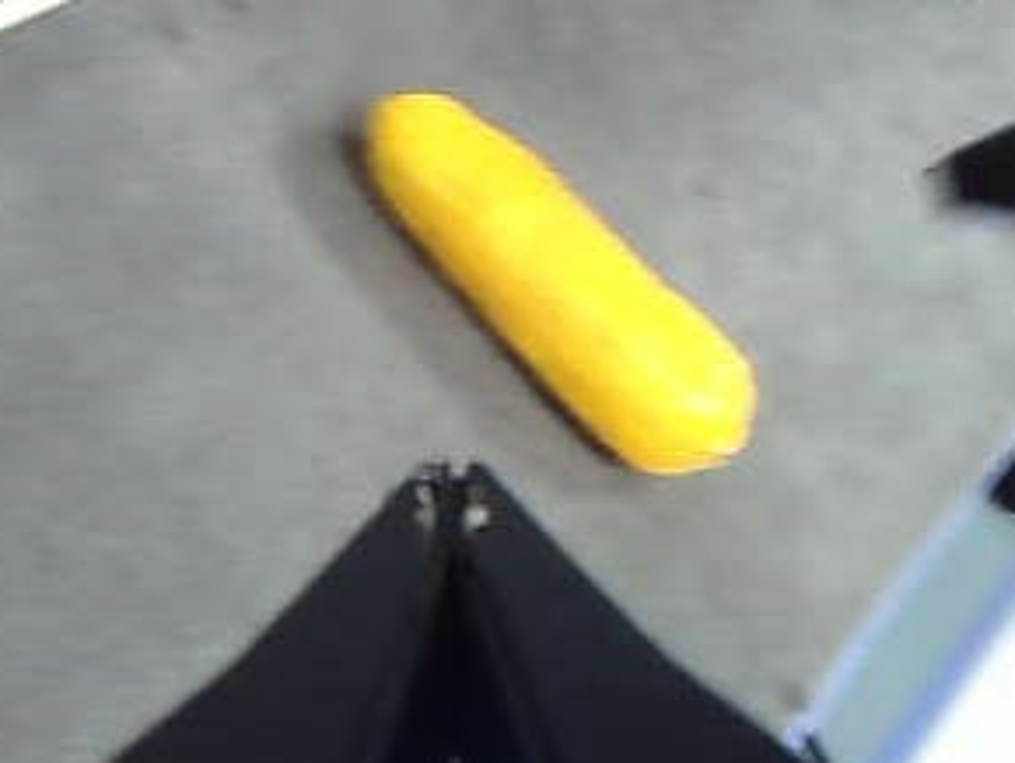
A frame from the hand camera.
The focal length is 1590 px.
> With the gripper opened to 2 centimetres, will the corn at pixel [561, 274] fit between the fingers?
no
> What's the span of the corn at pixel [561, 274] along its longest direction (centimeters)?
The true length of the corn at pixel [561, 274], not its pixel size, is 13.9 centimetres.
